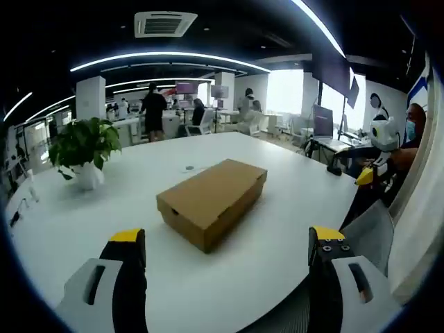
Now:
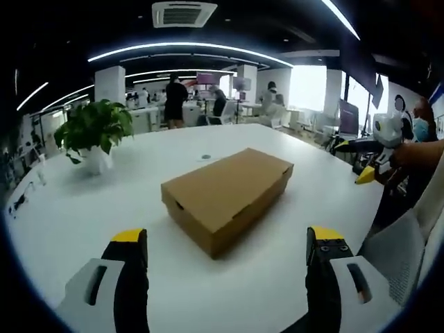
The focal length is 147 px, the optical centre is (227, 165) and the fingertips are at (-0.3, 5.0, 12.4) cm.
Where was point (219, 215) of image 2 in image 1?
[207, 215]
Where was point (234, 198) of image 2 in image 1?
[218, 202]
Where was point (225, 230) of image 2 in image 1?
[213, 227]
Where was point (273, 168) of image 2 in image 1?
[249, 175]
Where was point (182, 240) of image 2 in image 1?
[176, 241]
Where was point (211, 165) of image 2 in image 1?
[198, 175]
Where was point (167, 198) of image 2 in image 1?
[163, 207]
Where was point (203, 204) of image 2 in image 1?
[194, 208]
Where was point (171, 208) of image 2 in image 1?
[166, 215]
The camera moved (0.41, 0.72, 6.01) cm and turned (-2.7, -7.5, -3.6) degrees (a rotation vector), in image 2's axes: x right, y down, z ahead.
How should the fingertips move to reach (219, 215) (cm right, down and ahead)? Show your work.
Match in image 1: (207, 215)
Lens distortion: small
With the camera's turn undone = (207, 215) rotated by (2.7, 7.5, 3.6) degrees = (224, 206)
Shift in y = 206 − 215 = -9 px, too small to triangulate
Estimated depth ≈ 21.0 cm
Right of the camera ≈ -1.2 cm
Down from the camera ≈ 7.4 cm
Offset = (right, down, depth) − fingertips = (-1.2, 7.4, 21.0) − (-0.3, 5.0, 12.4) = (-0.9, 2.4, 8.6) cm
Would closing now pinch that exact spot? no
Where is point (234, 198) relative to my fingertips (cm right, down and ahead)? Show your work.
Match in image 1: (218, 202)
Lens distortion: small
With the camera's turn undone = (218, 202) rotated by (2.7, 7.5, 3.6) degrees = (235, 195)
Shift in y = 195 − 198 = -3 px, too small to triangulate
Estimated depth ≈ 24.5 cm
Right of the camera ≈ 1.3 cm
Down from the camera ≈ 5.7 cm
Offset = (right, down, depth) − fingertips = (1.3, 5.7, 24.5) − (-0.3, 5.0, 12.4) = (1.6, 0.7, 12.1) cm
Would closing now pinch that exact spot? no
